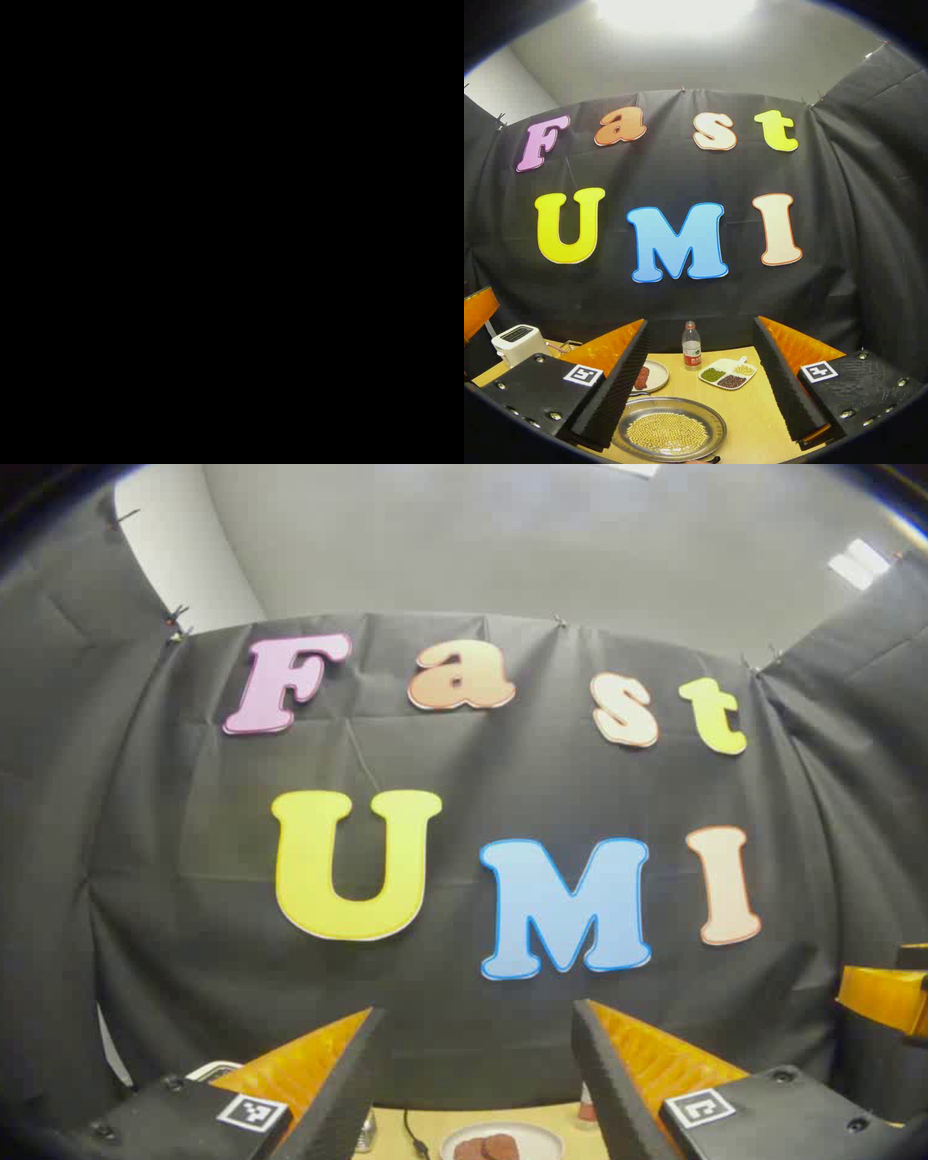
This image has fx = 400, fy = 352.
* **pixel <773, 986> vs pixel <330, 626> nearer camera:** Pixel <773, 986>
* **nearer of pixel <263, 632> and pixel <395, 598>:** Pixel <263, 632>
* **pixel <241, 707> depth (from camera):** 32.7 inches
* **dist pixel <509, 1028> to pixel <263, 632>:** 53.9 inches
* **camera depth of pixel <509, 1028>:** 24.7 inches
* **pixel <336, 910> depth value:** 26.4 inches
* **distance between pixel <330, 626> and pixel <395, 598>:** 62.5 inches
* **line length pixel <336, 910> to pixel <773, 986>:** 40.9 inches
